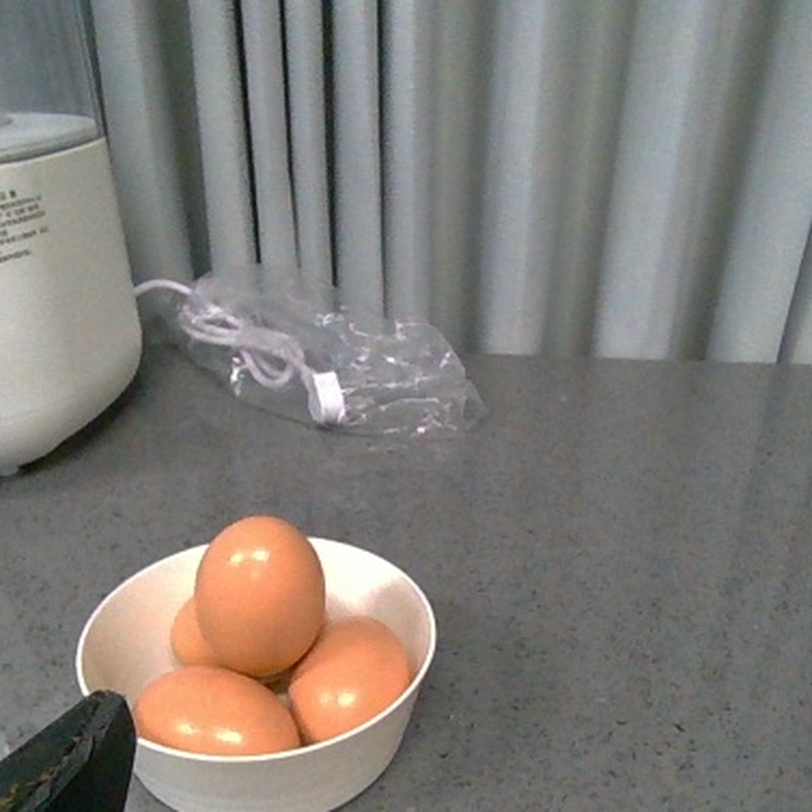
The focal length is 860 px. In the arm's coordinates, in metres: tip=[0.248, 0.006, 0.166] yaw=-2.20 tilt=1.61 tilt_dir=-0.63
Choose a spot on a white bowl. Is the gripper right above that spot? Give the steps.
White bowl: at (330, 765)
Going straight down, the gripper lands: below the picture
Gap right in the picture ≈ -0.031 m
Gap up in the picture ≈ 0.112 m
Picture right, in the arm's axes = (cos(yaw), sin(yaw)) = (cos(-2.20), sin(-2.20)) = (-0.589, -0.808)
Picture up, in the arm's axes = (-sin(yaw), cos(yaw)) = (0.808, -0.589)
Move = gap right * picture right + gap up * picture up = -0.031 * (-0.589, -0.808) + 0.112 * (0.808, -0.589) = (0.109, -0.041) m
New position = tip + move = (0.248, 0.006) + (0.109, -0.041) = (0.357, -0.035) m
Length of the move = sqrt(0.109^2 + (-0.041)^2) = 0.116 m
Lined up (within 0.02 m)? 0.116 >= 0.02, so no
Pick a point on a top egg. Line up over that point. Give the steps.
Top egg: at (259, 593)
Going straight down, the gripper lands: below the picture
Gap right in the picture ≈ -0.054 m
Gap up in the picture ≈ 0.150 m
Picture right, in the arm's axes = (cos(yaw), sin(yaw)) = (cos(-2.20), sin(-2.20)) = (-0.589, -0.808)
Picture up, in the arm's axes = (-sin(yaw), cos(yaw)) = (0.808, -0.589)
Move = gap right * picture right + gap up * picture up = -0.054 * (-0.589, -0.808) + 0.150 * (0.808, -0.589) = (0.153, -0.045) m
New position = tip + move = (0.248, 0.006) + (0.153, -0.045) = (0.401, -0.039) m
Length of the move = sqrt(0.153^2 + (-0.045)^2) = 0.159 m
Lined up before moving (within 0.02 m)? 0.159 >= 0.02, so no
